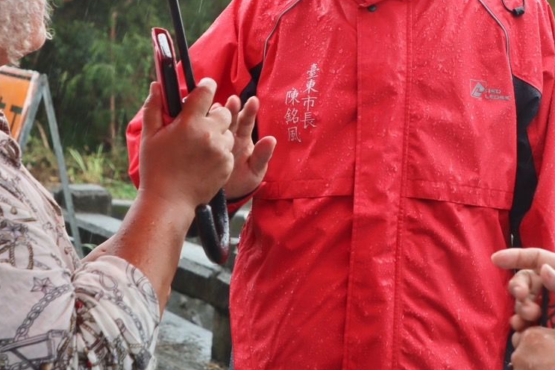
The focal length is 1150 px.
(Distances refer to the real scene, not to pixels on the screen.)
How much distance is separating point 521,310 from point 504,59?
3.03 ft

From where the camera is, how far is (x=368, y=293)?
2.56m

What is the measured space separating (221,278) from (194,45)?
3.84 meters

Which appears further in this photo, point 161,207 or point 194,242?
point 194,242

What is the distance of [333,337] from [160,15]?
11430mm

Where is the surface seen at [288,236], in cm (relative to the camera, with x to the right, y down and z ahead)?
(2, 12, 265)

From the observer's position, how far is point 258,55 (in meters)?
2.79

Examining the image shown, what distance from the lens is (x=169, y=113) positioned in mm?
2090

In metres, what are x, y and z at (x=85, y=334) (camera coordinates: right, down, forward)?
(-0.28, 0.22, 1.70)

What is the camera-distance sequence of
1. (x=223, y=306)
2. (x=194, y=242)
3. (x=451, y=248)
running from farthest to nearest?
(x=194, y=242), (x=223, y=306), (x=451, y=248)

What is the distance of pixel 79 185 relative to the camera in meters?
9.99

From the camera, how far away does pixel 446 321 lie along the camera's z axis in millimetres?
2575

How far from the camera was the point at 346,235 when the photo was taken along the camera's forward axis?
261cm

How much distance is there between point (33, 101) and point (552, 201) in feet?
16.3

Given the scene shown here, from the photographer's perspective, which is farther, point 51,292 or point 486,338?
point 486,338

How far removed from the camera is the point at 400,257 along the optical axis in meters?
2.55

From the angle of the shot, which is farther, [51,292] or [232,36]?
[232,36]

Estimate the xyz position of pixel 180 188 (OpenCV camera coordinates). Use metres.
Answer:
(-0.16, 0.01, 1.95)

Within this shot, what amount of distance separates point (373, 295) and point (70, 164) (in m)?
11.2

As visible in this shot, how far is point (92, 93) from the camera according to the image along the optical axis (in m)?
13.5

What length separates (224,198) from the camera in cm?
228

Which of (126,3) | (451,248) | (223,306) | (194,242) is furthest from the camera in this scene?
(126,3)

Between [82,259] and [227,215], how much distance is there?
1.37ft
